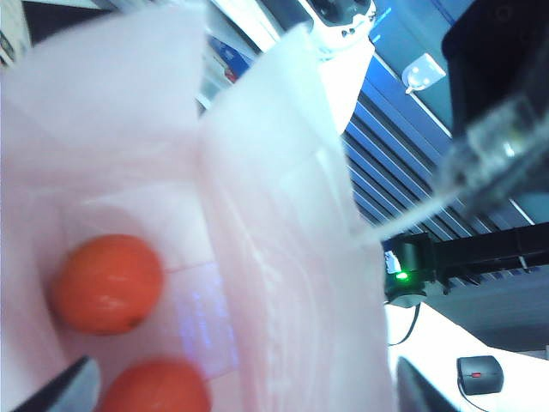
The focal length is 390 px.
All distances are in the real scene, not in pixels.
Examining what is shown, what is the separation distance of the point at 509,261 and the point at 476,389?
386mm

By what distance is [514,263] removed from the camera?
408mm

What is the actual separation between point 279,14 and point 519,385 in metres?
0.780

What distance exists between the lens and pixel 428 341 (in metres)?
0.646

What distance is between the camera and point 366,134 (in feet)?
2.897

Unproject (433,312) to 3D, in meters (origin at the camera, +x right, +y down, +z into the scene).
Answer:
(0.264, 0.184, 0.681)

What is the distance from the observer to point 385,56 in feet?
2.509

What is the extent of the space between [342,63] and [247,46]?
146 millimetres

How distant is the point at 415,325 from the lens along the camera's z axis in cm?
63.4

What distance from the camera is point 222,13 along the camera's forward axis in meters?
0.454

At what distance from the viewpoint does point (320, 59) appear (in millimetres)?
515

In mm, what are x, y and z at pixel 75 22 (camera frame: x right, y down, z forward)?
(-238, -212, 449)

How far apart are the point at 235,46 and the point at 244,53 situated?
0.016 meters

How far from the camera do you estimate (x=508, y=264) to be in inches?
16.36

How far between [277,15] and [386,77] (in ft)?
1.249

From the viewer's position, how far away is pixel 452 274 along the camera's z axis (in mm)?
456

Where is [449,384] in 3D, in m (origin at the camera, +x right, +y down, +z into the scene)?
(0.275, 0.291, 0.644)

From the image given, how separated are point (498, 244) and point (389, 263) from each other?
0.414 feet
